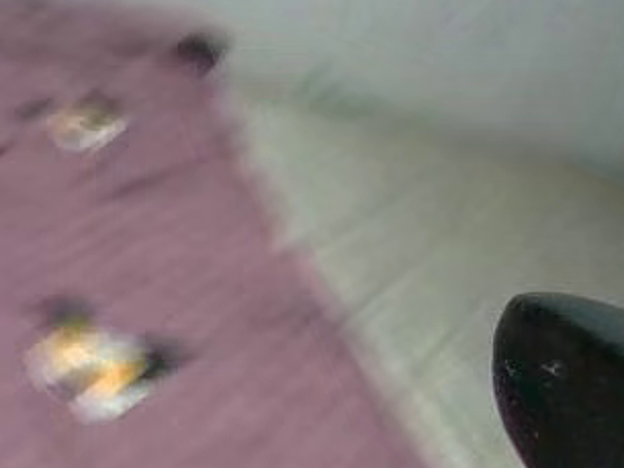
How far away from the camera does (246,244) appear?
2.984ft

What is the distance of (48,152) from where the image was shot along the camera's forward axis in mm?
924

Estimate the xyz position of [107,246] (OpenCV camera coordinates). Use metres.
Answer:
(-0.204, 0.013, 0.812)

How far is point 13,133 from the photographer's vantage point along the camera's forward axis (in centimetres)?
92.9

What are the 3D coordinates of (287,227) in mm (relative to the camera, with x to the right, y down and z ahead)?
(-33, -7, 1051)

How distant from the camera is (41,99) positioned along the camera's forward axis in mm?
1024

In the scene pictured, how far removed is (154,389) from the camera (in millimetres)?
660

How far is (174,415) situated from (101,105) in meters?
0.56

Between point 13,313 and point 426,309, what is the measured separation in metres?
0.50

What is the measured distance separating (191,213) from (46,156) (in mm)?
177

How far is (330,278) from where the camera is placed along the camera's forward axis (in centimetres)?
97.6

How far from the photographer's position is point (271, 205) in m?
1.09

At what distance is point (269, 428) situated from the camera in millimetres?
670

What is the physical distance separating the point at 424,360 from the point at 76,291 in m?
0.37

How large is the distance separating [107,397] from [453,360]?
41.7 cm

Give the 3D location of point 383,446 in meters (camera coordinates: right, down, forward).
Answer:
(0.057, 0.176, 0.701)

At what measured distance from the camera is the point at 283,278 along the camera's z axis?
87.8cm
